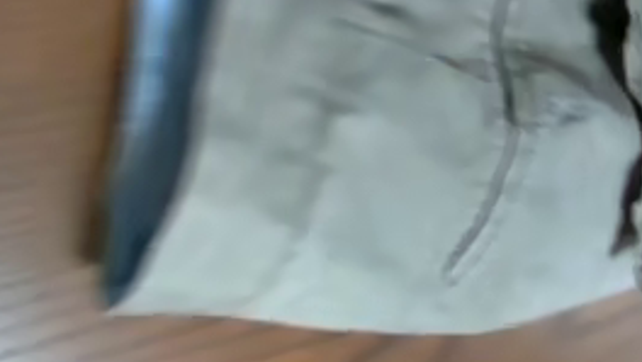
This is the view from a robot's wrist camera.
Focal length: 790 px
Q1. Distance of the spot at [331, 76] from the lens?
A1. 0.211 m

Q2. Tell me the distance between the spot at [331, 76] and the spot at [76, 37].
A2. 0.065 m

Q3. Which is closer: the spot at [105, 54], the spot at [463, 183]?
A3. The spot at [105, 54]

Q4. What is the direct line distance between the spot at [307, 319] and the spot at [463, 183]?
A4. 0.063 m

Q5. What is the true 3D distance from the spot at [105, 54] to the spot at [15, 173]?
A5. 0.037 m

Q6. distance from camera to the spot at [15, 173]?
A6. 0.194 m

